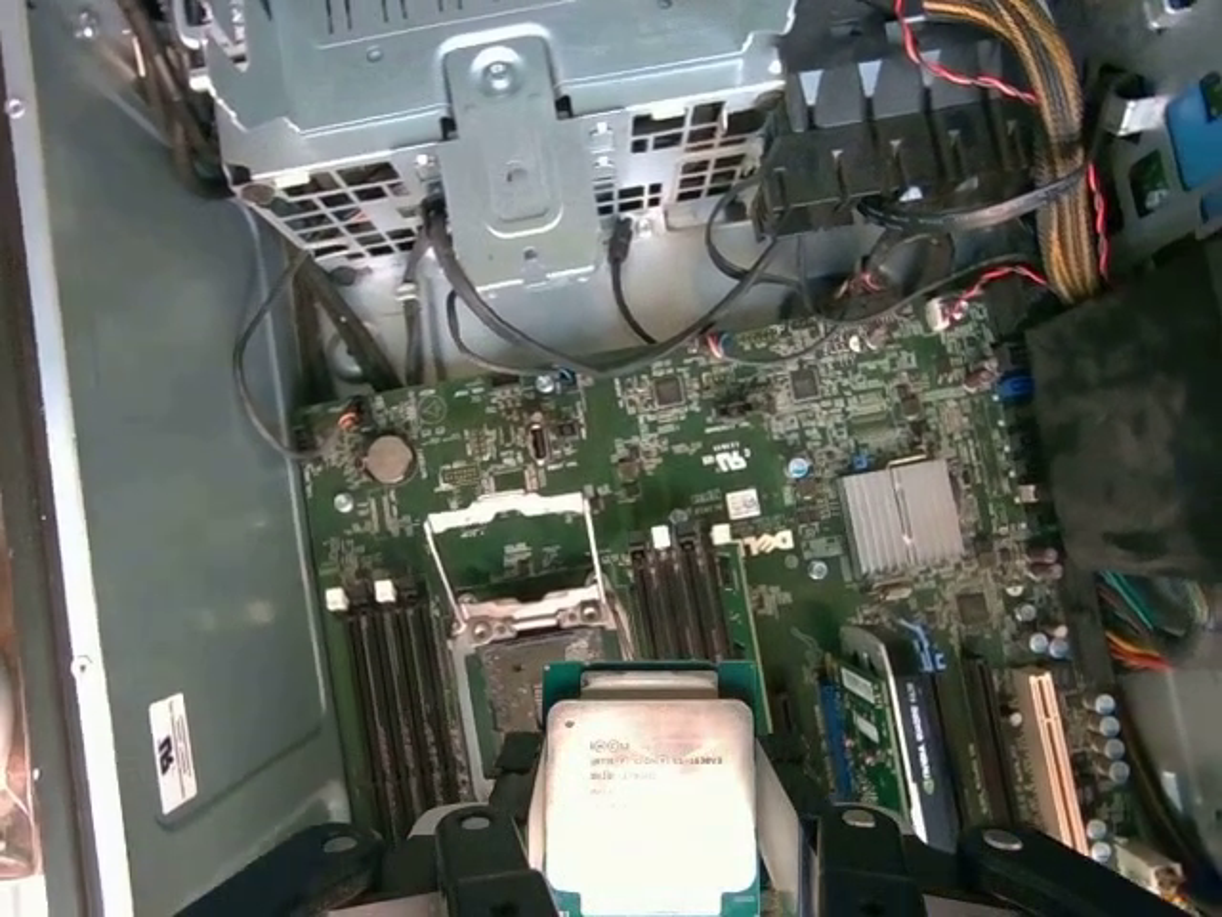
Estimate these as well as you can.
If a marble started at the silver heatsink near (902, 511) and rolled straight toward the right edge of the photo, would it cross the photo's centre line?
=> No
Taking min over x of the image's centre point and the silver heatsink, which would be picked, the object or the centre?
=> The centre
